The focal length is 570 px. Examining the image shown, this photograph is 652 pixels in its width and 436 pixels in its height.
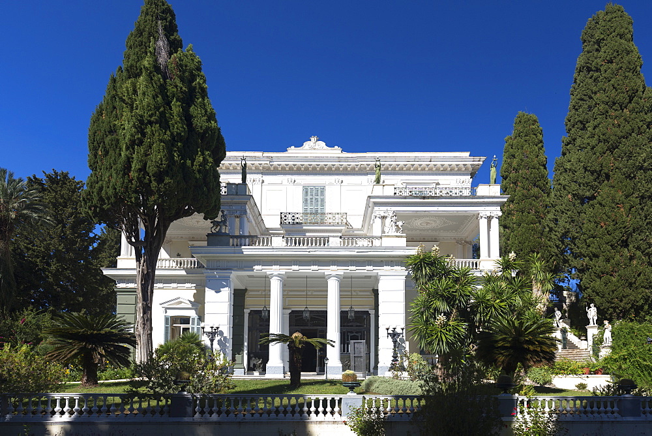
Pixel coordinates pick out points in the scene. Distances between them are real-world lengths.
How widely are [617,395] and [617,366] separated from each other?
34.8 ft

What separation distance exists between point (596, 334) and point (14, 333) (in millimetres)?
28455

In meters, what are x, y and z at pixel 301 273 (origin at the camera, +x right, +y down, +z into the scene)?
(-1.14, 2.60, 26.48)

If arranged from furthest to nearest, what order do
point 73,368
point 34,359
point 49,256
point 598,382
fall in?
point 49,256 → point 598,382 → point 73,368 → point 34,359

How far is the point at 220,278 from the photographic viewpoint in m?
25.8

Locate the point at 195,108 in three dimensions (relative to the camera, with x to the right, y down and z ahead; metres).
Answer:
(-5.37, -4.49, 23.36)

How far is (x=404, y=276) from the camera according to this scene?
1021 inches

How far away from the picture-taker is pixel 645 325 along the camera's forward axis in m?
25.9

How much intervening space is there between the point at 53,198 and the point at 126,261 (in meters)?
10.2

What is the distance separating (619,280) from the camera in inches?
1105

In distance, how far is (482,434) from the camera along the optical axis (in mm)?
11969

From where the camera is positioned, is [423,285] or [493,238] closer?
[423,285]

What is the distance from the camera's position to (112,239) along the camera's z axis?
145ft

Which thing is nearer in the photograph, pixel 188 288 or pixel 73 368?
pixel 73 368

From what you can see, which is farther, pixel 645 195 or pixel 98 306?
pixel 98 306

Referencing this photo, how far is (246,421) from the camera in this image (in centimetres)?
1325

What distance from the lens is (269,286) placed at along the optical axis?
29891mm

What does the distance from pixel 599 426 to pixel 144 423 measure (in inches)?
425

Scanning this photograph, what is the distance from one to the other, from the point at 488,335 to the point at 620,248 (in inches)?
548

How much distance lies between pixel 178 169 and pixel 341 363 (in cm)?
1182

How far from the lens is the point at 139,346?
2217cm

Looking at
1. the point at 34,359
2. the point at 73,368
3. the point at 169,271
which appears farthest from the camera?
the point at 169,271

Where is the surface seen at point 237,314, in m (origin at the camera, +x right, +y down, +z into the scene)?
(-4.51, 4.91, 29.00)
